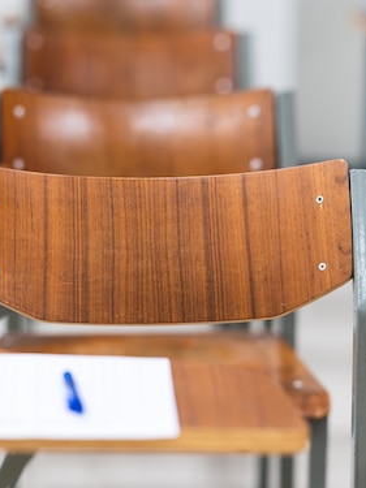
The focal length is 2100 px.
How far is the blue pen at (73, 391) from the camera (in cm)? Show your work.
Edges: (65, 371), (78, 414)
Actual size across the view ≈ 3.9 cm
Size in the image = √((78 - 65)² + (414 - 371)²) = 45 px
Distance = focal length · actual size / size in the image = 2100 · 3.9 / 45 = 182.0 cm
